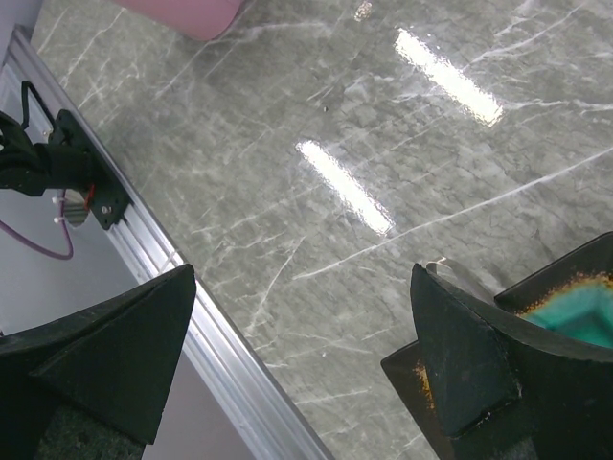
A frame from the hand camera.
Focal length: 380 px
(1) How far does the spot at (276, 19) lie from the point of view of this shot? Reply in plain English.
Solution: The depth of the spot at (276, 19) is 381 millimetres.
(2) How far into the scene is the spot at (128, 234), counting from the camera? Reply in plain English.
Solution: The camera is separated from the spot at (128, 234) by 525 millimetres.
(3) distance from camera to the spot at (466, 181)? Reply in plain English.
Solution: The camera sees the spot at (466, 181) at a depth of 307 millimetres.
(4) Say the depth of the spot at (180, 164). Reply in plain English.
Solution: The estimated depth of the spot at (180, 164) from the camera is 465 millimetres.
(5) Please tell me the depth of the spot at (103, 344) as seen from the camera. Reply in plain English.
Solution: From where the picture was taken, the spot at (103, 344) is about 86 millimetres away.
